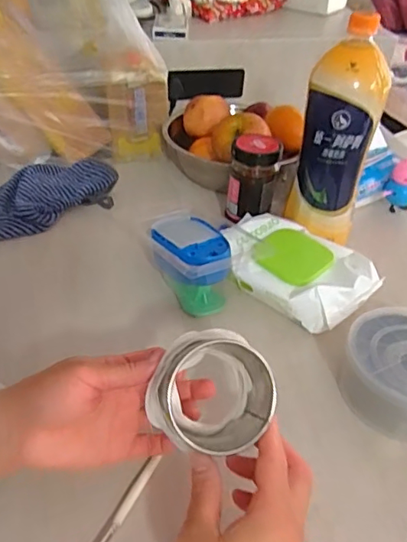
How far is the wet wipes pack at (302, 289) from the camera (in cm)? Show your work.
Opposite edges: (222, 229), (352, 312)
Real span ≈ 18.1 cm
Apparent span = √((352 - 222)² + (312 - 229)²) = 154 px
Focal length ≈ 530 px
Distance = focal length × real span / apparent span = 530 × 18.1 / 154 = 62.3 cm
